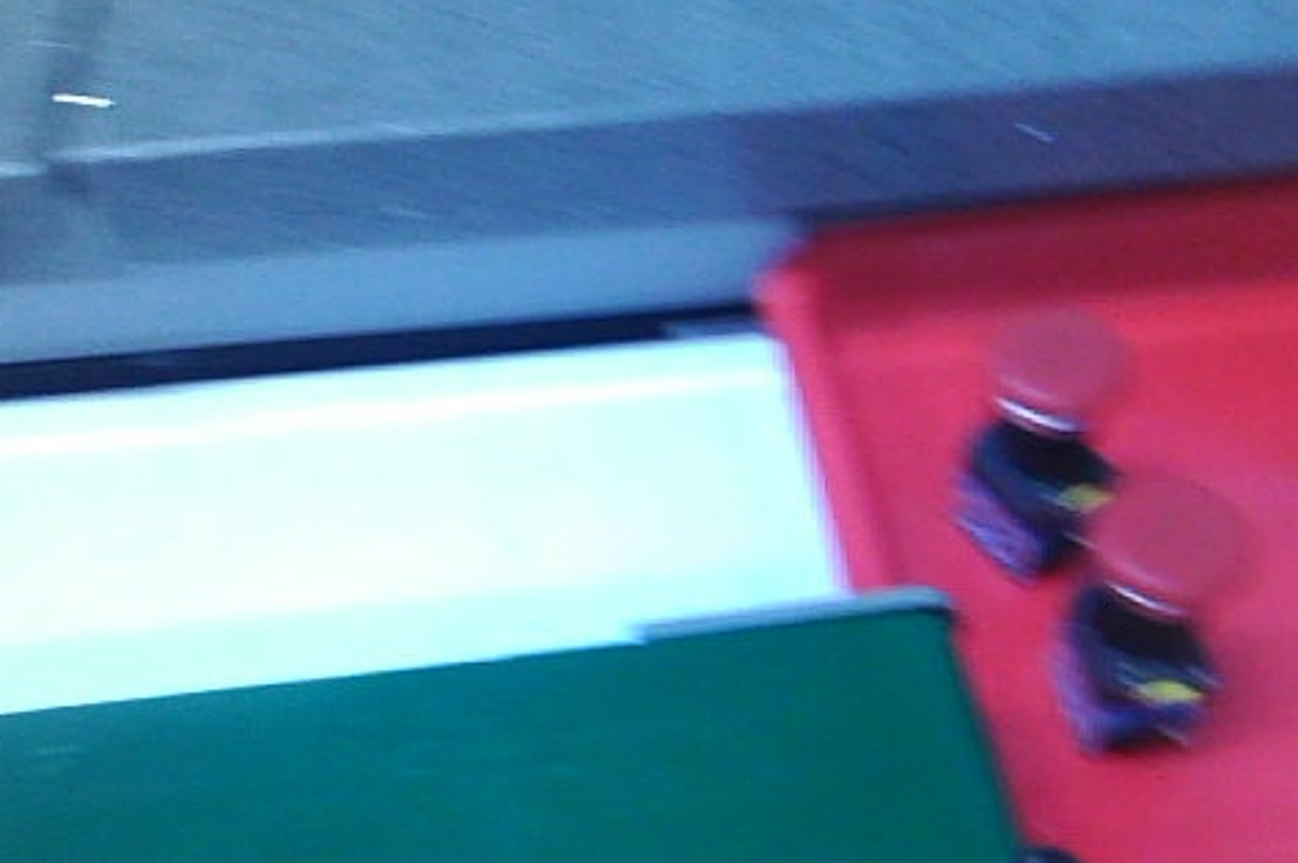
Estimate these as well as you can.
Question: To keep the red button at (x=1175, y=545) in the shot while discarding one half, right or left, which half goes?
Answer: Left

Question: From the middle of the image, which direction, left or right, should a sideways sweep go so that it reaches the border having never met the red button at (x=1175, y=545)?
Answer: Left

